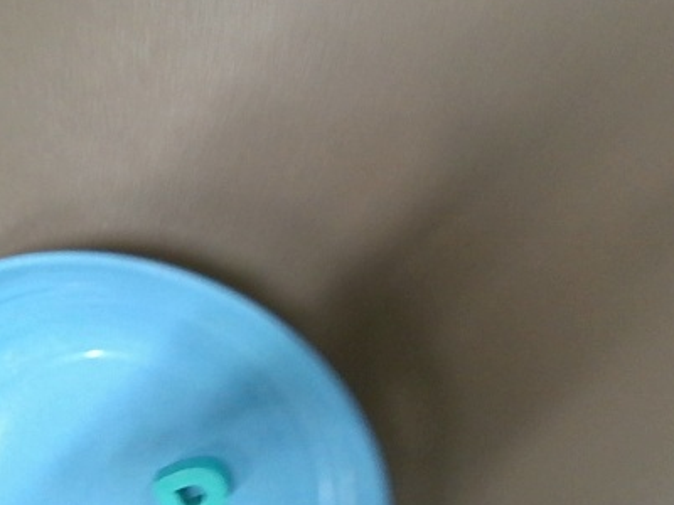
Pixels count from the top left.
The surface at (x=165, y=122) is at a depth of 20.6 centimetres.
The surface at (x=422, y=367) lies at a distance from the surface at (x=359, y=169) of about 7.2 centimetres.
As far as I can tell, the surface at (x=160, y=152) is 20.8 centimetres from the camera.
The image puts the surface at (x=422, y=367) at a depth of 22.8 centimetres.
Seen from the camera, of the surface at (x=63, y=0) and the surface at (x=385, y=389) the further one is the surface at (x=385, y=389).
